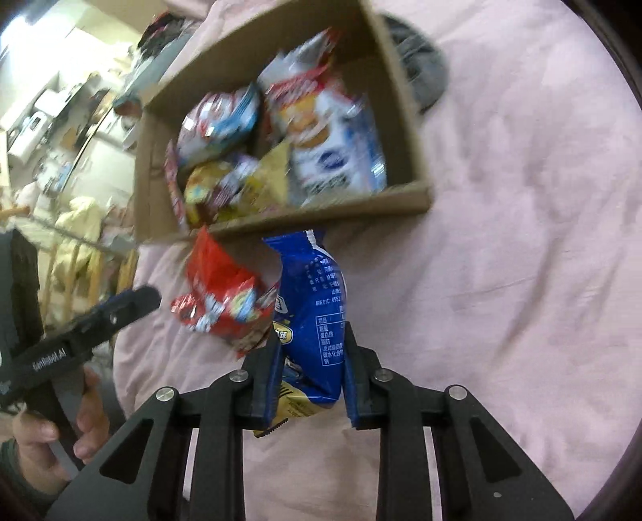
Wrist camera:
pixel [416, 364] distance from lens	142 mm.
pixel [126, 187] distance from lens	1971 mm.
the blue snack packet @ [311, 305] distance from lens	99 mm.
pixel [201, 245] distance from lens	160 mm.
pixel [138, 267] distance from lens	394 mm.
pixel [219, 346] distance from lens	228 mm.
